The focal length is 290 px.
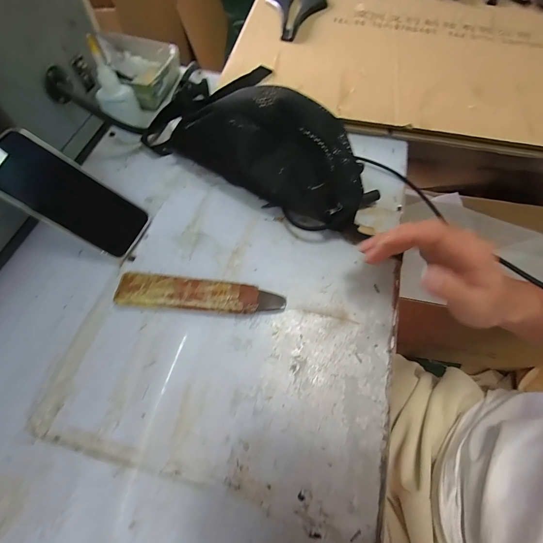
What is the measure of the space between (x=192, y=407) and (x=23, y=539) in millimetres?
161

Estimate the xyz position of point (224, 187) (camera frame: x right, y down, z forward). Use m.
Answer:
(-0.067, -0.120, 0.418)

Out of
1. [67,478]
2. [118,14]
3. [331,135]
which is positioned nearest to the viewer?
[67,478]

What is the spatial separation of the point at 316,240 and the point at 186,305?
181 mm

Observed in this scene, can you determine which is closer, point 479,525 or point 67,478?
point 67,478

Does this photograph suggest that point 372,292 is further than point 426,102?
No

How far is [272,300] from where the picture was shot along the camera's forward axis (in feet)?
1.101

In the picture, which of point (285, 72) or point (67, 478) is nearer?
point (67, 478)

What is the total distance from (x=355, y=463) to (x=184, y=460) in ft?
0.516

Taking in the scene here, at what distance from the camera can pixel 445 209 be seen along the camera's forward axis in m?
0.768

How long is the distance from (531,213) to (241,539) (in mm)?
964

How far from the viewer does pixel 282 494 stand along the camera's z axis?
10.21 inches

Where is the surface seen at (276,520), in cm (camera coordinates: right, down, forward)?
(0.4, 21.5, 25.1)

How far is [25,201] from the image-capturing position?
30.9 cm

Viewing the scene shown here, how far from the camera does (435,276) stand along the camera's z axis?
24.9 centimetres

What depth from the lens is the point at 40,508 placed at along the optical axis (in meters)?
0.253

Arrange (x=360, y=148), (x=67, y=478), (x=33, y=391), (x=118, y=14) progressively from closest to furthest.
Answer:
(x=67, y=478)
(x=33, y=391)
(x=360, y=148)
(x=118, y=14)

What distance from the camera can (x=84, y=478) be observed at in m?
0.261

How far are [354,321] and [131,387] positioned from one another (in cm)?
24.6

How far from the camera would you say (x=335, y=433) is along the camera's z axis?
28.2 centimetres

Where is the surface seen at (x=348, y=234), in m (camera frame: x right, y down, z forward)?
(0.102, -0.048, 0.382)

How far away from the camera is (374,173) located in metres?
0.433

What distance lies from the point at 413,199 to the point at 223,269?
0.642 m
